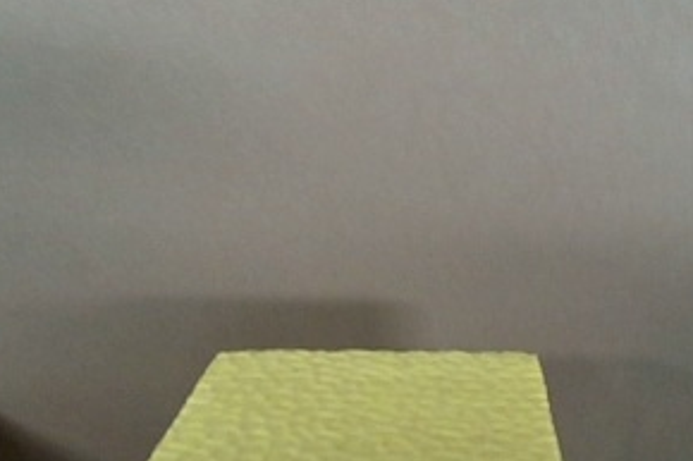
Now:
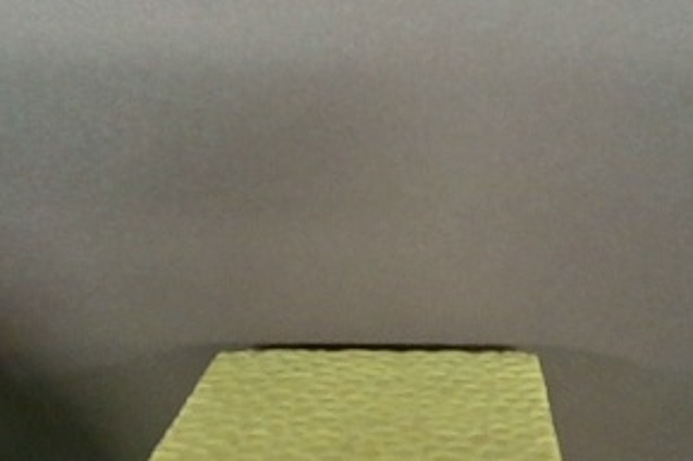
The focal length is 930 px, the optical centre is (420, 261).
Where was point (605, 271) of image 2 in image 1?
out of view
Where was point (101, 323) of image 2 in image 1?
out of view
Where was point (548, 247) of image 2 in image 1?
out of view
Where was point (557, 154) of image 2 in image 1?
out of view
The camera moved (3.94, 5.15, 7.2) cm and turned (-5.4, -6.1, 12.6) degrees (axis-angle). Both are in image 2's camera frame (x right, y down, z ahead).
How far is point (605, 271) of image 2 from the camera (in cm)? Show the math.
Match in image 1: out of view, so can't triangulate
Depth ~ 17.2 cm
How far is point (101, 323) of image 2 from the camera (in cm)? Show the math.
Match in image 1: out of view, so can't triangulate
Depth ~ 17.8 cm
